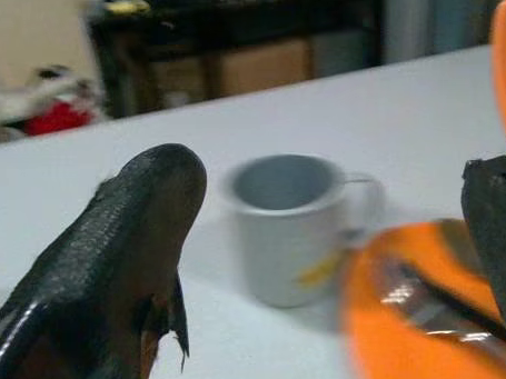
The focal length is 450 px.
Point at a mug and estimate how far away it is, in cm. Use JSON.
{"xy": [281, 221], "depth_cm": 28.2}
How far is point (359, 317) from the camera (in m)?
0.284
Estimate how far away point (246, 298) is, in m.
0.318
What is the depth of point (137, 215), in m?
0.069
